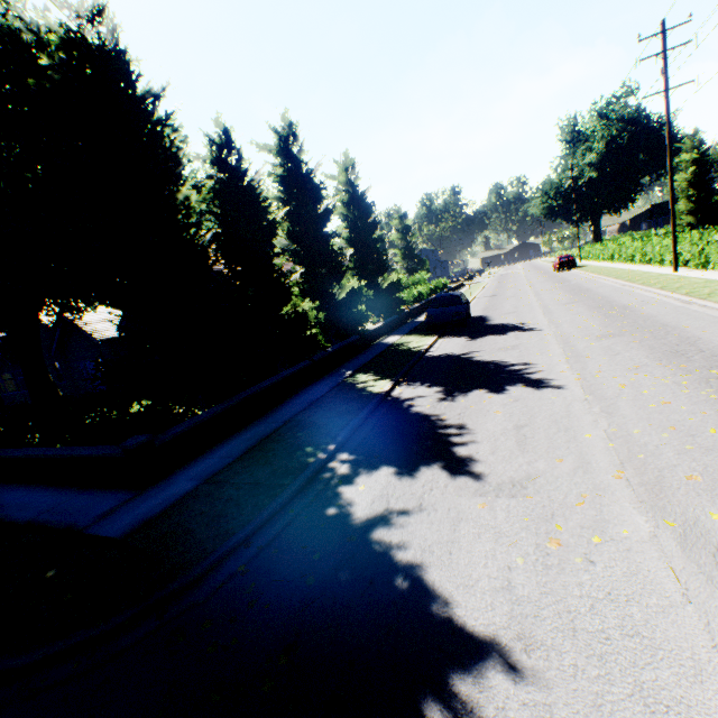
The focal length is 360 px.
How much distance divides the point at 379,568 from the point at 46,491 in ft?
26.7

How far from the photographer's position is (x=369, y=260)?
74.9 ft

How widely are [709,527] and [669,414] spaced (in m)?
2.70

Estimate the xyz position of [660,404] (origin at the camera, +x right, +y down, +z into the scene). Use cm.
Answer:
(494, 74, 588)

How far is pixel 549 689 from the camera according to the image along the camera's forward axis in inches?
94.7

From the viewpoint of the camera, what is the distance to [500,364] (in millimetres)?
10078

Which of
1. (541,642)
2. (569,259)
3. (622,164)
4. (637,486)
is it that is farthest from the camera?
(622,164)

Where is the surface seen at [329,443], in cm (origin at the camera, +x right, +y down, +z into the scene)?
(-58, 165, 700)

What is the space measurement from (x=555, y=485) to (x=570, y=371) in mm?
4674

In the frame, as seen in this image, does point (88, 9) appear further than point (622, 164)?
No

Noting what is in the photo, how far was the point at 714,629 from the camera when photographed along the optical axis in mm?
2539

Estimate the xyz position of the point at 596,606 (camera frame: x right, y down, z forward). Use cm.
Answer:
(191, 199, 289)

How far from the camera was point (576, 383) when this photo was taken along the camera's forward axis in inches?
297

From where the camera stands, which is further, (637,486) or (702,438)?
(702,438)

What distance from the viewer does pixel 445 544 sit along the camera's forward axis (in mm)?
3902

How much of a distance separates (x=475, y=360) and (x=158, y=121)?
10.1 m

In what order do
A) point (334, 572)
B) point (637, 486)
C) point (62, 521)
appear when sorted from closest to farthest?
1. point (334, 572)
2. point (637, 486)
3. point (62, 521)

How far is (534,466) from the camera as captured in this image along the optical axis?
496 cm

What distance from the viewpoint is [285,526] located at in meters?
4.84

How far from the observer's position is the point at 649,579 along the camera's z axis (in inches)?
118

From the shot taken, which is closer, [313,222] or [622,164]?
[313,222]

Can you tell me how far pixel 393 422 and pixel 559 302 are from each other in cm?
1523

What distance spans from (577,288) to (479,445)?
68.8 feet
